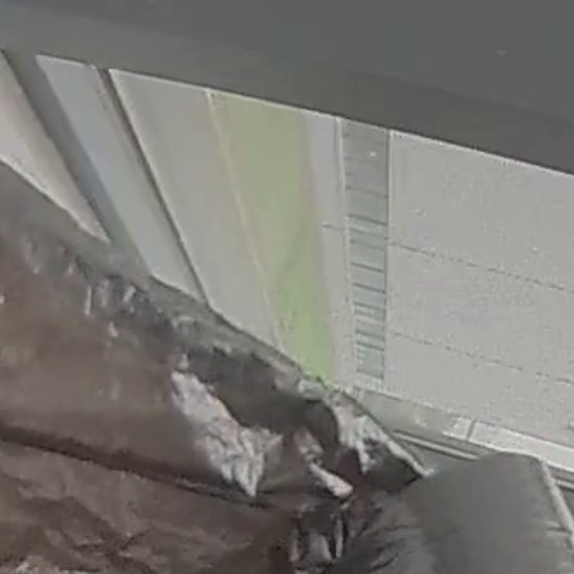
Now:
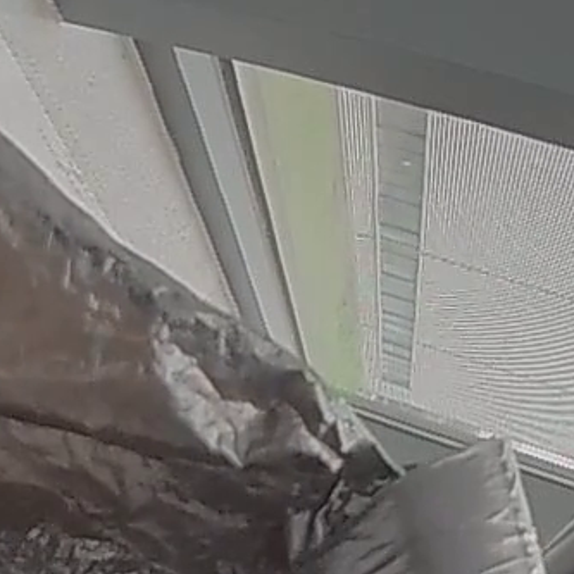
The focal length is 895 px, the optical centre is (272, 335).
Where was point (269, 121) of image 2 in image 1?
[171, 129]
